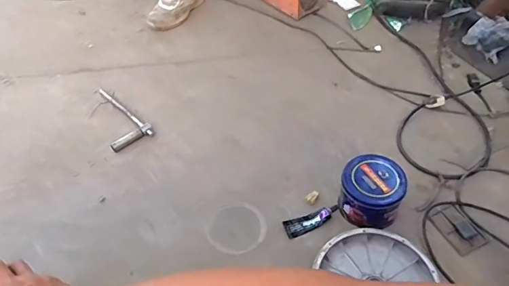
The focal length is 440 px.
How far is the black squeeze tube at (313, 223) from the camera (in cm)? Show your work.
Opposite edges: (283, 226), (338, 207)
True size: about 11.7 cm
Size in pixels = sqrt((338 - 283)^2 + (226 - 207)^2) = 58 px
Distance from the camera = focal length * true size / size in pixels = 440 * 11.7 / 58 = 88.8 cm
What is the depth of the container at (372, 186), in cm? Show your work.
Opposite edges: (372, 153), (372, 227)
True size: about 14.7 cm
Size in pixels = 227 - 153 = 74 px
Distance from the camera = focal length * true size / size in pixels = 440 * 14.7 / 74 = 87.4 cm
